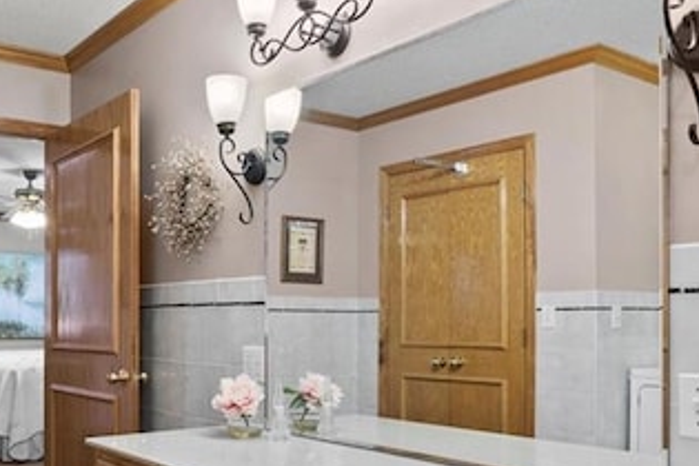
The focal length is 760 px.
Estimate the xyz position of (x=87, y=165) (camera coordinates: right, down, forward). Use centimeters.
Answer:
(-115, -30, 326)

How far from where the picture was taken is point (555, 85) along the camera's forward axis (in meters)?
1.82

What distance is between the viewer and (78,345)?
3212mm

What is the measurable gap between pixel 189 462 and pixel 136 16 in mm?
2099

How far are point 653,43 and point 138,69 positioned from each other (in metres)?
2.25

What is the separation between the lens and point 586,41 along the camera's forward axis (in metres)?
1.77

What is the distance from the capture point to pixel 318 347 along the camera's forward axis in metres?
2.34

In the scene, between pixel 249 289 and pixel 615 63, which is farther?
pixel 249 289

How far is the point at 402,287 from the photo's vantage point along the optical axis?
6.79 feet

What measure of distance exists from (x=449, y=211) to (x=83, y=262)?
1889 millimetres

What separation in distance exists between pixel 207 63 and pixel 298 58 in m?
0.54

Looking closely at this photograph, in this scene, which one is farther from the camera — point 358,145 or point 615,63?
point 358,145

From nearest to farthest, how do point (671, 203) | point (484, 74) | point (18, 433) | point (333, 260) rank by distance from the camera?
point (671, 203) → point (484, 74) → point (333, 260) → point (18, 433)

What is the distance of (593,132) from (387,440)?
35.9 inches

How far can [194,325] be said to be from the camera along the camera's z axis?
9.46 ft

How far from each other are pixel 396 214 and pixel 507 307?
1.38ft

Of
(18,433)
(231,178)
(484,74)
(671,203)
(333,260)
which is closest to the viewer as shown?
(671,203)

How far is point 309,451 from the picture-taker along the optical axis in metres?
2.09

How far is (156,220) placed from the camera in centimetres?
308

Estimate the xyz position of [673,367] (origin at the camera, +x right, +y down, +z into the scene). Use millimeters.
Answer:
(598, 260, 1548)

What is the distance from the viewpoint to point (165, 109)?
10.2 ft

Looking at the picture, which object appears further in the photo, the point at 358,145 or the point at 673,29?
the point at 358,145

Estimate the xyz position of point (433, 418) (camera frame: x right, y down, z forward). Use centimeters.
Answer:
(21, 48, 198)
